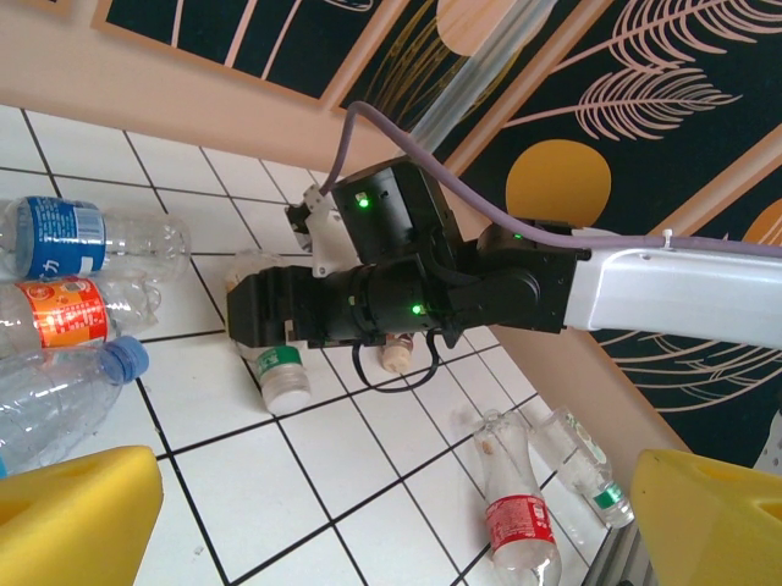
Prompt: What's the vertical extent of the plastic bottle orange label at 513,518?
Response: 2.5 inches.

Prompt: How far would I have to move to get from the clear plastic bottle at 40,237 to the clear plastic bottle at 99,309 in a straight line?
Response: 2.7 inches.

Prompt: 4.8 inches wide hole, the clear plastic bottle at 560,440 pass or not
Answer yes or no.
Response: Yes.

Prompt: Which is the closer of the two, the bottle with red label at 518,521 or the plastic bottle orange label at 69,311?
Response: The plastic bottle orange label.

